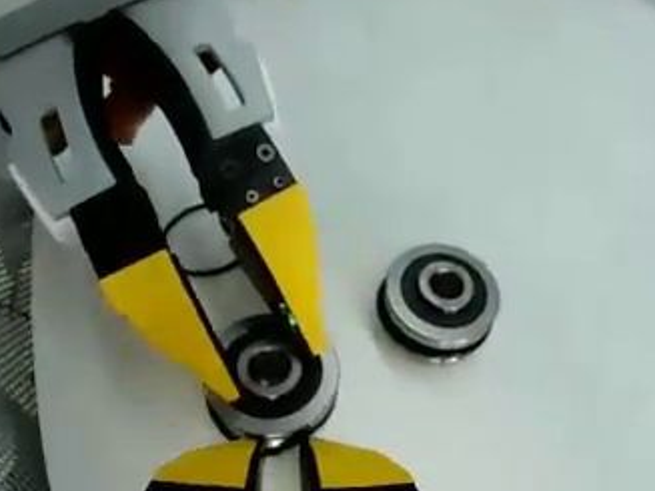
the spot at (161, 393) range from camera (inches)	5.2
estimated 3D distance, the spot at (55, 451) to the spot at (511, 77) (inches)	14.3
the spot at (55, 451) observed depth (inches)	4.5
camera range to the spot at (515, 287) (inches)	6.5
